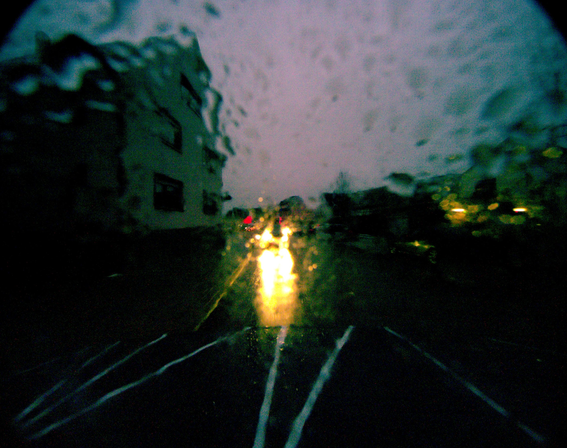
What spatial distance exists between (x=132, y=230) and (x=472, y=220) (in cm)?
1705

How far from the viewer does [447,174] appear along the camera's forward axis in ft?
129

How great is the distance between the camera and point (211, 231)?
1254 centimetres

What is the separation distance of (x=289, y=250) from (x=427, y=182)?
4453 cm

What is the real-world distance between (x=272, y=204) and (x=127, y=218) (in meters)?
38.8

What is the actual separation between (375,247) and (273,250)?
7.26 m

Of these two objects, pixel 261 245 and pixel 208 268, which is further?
pixel 261 245

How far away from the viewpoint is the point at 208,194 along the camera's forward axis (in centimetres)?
1229

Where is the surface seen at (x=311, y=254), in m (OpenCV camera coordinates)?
(1.50, 1.58, 11.25)

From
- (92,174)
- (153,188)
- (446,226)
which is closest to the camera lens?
(92,174)

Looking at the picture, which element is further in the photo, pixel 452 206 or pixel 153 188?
pixel 452 206

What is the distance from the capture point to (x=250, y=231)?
53532 millimetres

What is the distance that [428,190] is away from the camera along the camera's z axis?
35.4m

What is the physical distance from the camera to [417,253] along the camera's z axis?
8.30 m

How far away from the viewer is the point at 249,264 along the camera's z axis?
28.5 feet

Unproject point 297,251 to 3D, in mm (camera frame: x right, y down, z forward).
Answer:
(795, 1596, 12514)

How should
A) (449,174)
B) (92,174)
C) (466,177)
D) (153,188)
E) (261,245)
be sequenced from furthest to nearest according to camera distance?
1. (449,174)
2. (466,177)
3. (261,245)
4. (153,188)
5. (92,174)

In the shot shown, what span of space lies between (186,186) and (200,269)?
4.70 meters

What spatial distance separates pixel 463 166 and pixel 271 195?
32.7 metres

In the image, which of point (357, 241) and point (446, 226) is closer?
point (446, 226)

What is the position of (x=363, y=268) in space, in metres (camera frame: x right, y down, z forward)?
(2.99, 1.61, 7.55)

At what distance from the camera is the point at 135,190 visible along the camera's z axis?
6.80m

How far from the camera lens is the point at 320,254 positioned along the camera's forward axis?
11.2 metres
